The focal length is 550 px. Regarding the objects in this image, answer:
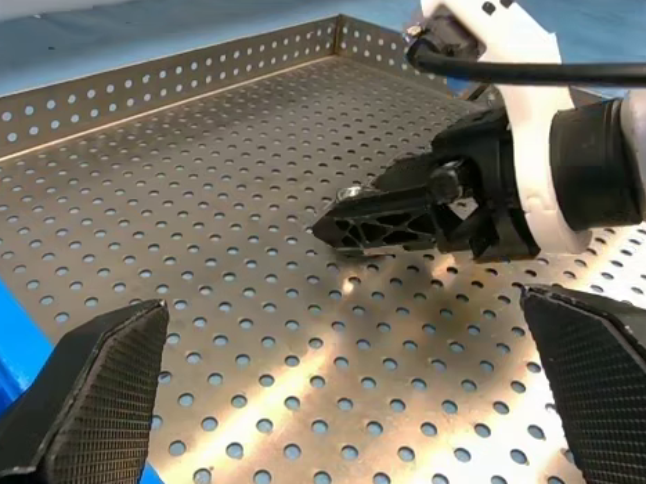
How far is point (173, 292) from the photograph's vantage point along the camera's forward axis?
0.849 ft

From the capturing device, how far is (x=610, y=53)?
680 mm

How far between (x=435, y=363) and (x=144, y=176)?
0.210m

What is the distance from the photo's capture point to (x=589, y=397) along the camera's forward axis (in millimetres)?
85

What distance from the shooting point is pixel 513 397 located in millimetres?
233

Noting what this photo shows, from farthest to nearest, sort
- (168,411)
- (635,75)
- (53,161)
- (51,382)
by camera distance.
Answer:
(53,161) → (168,411) → (635,75) → (51,382)

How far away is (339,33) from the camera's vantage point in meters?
0.527

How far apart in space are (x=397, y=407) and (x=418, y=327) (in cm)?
4.6

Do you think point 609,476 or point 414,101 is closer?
point 609,476

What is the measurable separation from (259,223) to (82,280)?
10.0 cm

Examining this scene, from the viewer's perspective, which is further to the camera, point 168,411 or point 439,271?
point 439,271

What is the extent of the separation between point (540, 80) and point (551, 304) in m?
0.084

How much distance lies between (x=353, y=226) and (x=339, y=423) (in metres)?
0.100

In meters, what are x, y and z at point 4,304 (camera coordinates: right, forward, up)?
(-0.100, 0.164, -0.020)

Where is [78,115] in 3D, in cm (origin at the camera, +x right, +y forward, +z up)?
(-17.2, 37.1, 8.9)

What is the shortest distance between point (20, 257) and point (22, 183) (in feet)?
0.250

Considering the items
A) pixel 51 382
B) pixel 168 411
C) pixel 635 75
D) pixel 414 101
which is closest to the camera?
pixel 51 382

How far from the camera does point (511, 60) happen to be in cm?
19.6

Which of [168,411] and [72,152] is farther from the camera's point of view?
[72,152]

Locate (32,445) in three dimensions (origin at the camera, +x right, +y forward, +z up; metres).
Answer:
(-0.033, 0.059, -0.023)

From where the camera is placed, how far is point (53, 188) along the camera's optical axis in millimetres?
320

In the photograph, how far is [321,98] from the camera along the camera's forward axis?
46.2 centimetres

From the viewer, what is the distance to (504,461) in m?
0.210
